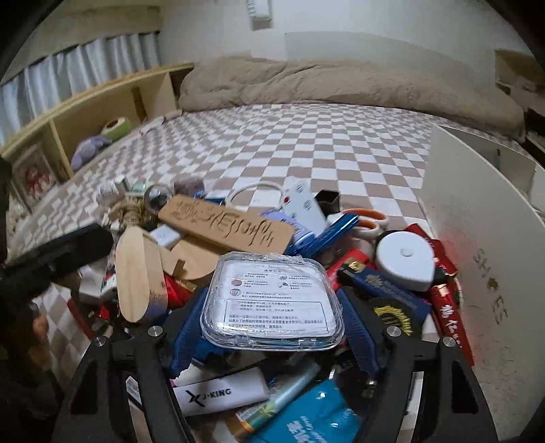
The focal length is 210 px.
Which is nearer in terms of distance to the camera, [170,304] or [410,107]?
[170,304]

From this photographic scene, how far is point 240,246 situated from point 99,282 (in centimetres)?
16.0

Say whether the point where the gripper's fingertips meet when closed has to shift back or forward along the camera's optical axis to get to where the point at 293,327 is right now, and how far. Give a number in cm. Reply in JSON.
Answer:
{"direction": "back", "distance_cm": 3.8}

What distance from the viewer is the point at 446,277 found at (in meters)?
0.13

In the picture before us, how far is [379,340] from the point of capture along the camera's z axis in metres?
0.07

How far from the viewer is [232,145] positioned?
0.46m

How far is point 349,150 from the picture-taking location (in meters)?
0.37

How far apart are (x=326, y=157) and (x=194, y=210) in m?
0.25

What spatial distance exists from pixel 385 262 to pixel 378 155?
289mm

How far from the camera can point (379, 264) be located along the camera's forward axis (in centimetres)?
15.1

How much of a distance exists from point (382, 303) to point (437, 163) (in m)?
0.18

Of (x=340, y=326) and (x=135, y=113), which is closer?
(x=340, y=326)

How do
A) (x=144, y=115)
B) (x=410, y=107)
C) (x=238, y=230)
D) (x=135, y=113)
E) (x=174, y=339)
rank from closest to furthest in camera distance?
(x=174, y=339) → (x=238, y=230) → (x=410, y=107) → (x=135, y=113) → (x=144, y=115)

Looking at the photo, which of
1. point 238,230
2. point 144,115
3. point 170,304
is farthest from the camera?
point 144,115

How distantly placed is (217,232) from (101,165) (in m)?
0.67

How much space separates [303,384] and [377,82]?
0.99 m

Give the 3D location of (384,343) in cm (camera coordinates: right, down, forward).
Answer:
(4.3, 4.2, 6.6)

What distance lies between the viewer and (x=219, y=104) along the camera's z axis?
830mm

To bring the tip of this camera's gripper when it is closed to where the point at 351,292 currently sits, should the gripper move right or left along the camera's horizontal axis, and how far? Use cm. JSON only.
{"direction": "right", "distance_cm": 3.9}

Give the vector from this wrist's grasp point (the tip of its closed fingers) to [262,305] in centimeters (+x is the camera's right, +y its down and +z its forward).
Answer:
(-0.7, -0.1, -2.7)

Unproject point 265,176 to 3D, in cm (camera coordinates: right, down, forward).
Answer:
(-1.4, -9.1, 32.3)

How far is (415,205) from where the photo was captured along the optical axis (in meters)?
0.24

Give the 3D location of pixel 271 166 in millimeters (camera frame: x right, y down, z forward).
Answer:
(-6, -116, 347)

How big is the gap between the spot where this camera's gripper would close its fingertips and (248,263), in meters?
0.03

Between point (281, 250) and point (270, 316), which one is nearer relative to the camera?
point (270, 316)

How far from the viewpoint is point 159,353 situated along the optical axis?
0.06 meters

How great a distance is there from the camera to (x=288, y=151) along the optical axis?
1.284 ft
